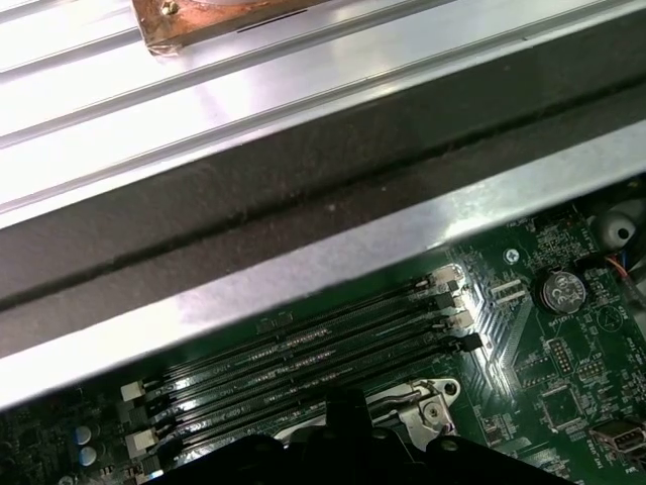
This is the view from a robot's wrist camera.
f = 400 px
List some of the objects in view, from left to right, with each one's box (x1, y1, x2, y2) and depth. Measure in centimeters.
green motherboard: [0, 207, 646, 485], 18.7 cm
copper block: [132, 0, 327, 55], 22.9 cm

